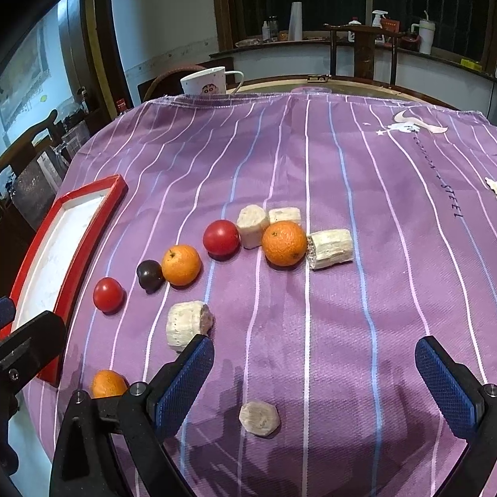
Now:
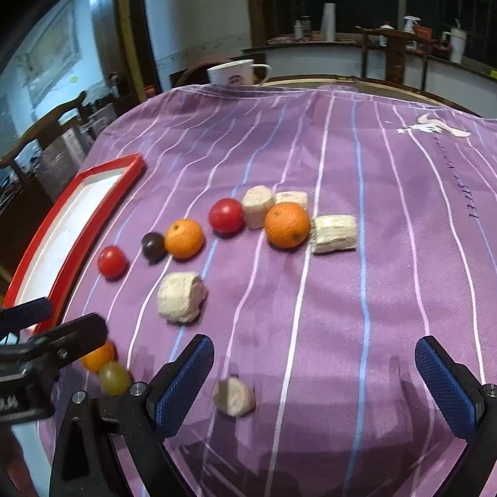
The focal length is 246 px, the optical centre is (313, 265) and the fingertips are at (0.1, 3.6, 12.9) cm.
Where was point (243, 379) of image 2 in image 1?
[267, 400]
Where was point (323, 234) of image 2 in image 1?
[322, 251]
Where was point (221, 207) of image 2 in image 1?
[215, 230]
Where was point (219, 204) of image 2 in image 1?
[213, 227]
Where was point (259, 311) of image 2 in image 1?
[269, 332]
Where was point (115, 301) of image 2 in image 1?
[118, 335]
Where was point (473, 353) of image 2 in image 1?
[470, 347]
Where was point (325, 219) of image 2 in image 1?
[321, 235]
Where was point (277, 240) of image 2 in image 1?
[276, 260]
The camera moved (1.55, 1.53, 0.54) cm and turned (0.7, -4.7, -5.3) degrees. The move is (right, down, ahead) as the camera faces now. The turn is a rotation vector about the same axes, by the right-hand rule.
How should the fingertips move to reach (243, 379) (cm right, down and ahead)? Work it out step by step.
Match in image 1: (267, 400)
Lens distortion: large, but it mostly cancels out here
Without the rotation = (267, 400) rotated by (-0.7, 4.7, 5.3) degrees = (275, 398)
Disparity in x = 275 - 243 = 32 px
Pixels from centre = 275 - 313 = -38 px
Depth = (focal length × move right - pixels from centre × move ahead) / disparity = (246 × 1.55 - (-38) × 0.54) / 32 = (381.3 - (-20.52)) / 32 = 401.82 / 32 = 12.6 cm
Right of the camera ≈ -4.0 cm
Down from the camera ≈ 6.5 cm
From the fingertips = (right, down, depth) - fingertips = (-4.0, 6.5, 12.6) - (0.1, 3.6, 12.9) = (-4.1, 2.9, -0.3) cm
Would the fingertips close on that exact spot? no
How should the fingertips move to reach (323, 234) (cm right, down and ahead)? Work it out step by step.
Match in image 1: (322, 251)
Lens distortion: small
Without the rotation = (322, 251) rotated by (-0.7, 4.7, 5.3) degrees = (343, 256)
Disparity in y = 256 - 234 = 22 px
Pixels from centre = 256 - 265 = -9 px
Depth = (focal length × move down - pixels from centre × move ahead) / disparity = (246 × 1.53 - (-9) × 0.54) / 22 = (376.38 - (-4.86)) / 22 = 381.24 / 22 = 17.3 cm
Right of the camera = (x - centre x) × depth / focal length = (323 - 313) × 17.3 / 246 = 0.7 cm
Down from the camera = (y - centre y) × depth / focal length = (234 - 265) × 17.3 / 246 = -2.2 cm
From the fingertips = (right, down, depth) - fingertips = (0.7, -2.2, 17.3) - (0.1, 3.6, 12.9) = (0.6, -5.8, 4.4) cm
Would the fingertips close on that exact spot? no
